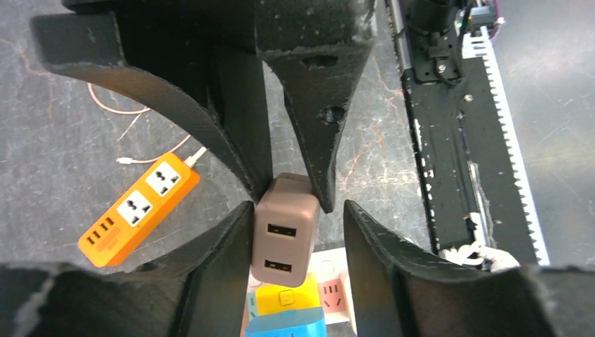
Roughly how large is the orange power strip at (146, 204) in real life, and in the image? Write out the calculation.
Physical size ≈ 15.9 cm
Edges: (90, 260), (186, 165)
Apparent size = √((186 − 90)² + (260 − 165)²) = 135 px
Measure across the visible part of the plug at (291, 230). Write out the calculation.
Physical size ≈ 2.6 cm
Edges: (254, 224), (315, 234)
Apparent size = √((315 − 254)² + (234 − 224)²) = 62 px
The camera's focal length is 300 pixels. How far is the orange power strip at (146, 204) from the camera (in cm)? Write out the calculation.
Distance = focal length × physical size ÷ apparent size = 300 × 15.9 ÷ 135 = 35.3 cm
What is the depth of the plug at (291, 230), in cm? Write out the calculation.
Distance = focal length × physical size ÷ apparent size = 300 × 2.6 ÷ 62 = 12.6 cm
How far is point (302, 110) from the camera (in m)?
0.09
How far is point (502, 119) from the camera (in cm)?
40.6
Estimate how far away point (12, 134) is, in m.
0.45
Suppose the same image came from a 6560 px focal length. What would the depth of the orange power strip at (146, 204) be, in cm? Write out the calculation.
Distance = focal length × physical size ÷ apparent size = 6560 × 15.9 ÷ 135 = 772.6 cm
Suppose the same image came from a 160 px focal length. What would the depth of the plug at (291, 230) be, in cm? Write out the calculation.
Distance = focal length × physical size ÷ apparent size = 160 × 2.6 ÷ 62 = 6.7 cm
